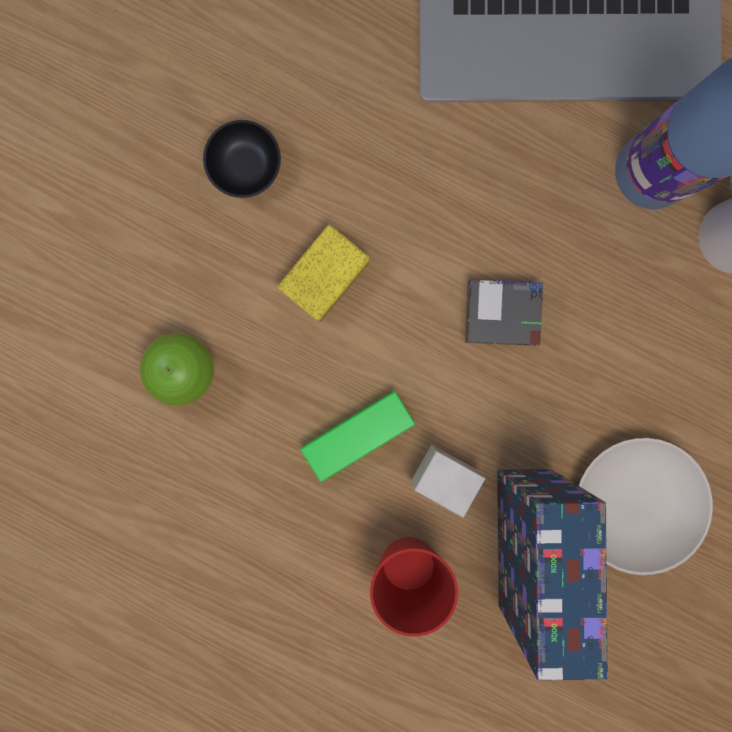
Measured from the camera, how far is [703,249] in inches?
34.50

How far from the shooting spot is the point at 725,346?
2.902ft

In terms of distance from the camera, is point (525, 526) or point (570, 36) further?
point (570, 36)

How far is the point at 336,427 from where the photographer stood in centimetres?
86.2

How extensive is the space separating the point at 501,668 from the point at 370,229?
20.65 inches

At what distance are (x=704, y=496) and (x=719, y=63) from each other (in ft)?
1.590

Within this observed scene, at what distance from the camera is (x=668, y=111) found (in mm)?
741

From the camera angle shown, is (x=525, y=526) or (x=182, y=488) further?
(x=182, y=488)

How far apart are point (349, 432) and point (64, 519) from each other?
13.52 inches

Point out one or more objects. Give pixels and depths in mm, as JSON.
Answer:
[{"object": "box", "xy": [447, 481], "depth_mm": 823}]

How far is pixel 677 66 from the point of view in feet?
2.852

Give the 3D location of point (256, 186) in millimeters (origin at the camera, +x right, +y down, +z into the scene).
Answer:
(-123, -203, 875)

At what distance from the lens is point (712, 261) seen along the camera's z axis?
0.875m

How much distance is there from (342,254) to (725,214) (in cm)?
40.9

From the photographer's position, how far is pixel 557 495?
72.1cm

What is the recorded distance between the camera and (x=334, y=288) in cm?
85.0

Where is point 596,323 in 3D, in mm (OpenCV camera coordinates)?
(263, -49, 885)
